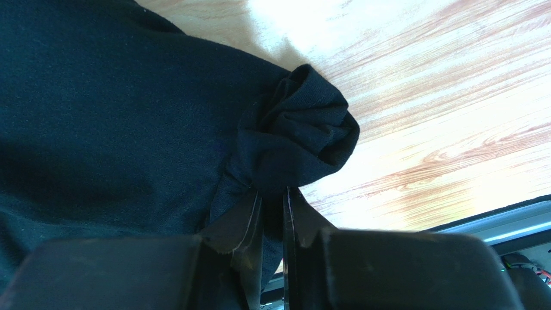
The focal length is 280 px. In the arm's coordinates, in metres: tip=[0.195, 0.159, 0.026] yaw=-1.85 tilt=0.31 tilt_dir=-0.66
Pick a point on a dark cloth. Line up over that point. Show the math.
Dark cloth: pixel (156, 122)
Going straight down, the gripper lands at: (268, 172)
Error right in the image ~ -0.053 m
Error up in the image ~ 0.038 m
Image right, in the arm's axes = (cos(yaw), sin(yaw)) = (cos(-1.85), sin(-1.85)) = (-0.276, -0.961)
Image up, in the arm's axes = (-sin(yaw), cos(yaw)) = (0.961, -0.276)
Move = error right * image right + error up * image up = -0.053 * (-0.276, -0.961) + 0.038 * (0.961, -0.276) = (0.051, 0.040) m
Goal = tip + move = (0.195, 0.159) + (0.051, 0.040) = (0.246, 0.199) m
Length of the move = sqrt(0.051**2 + 0.040**2) = 0.065 m
Lined up already (within 0.02 m)? 0.065 >= 0.02, so no
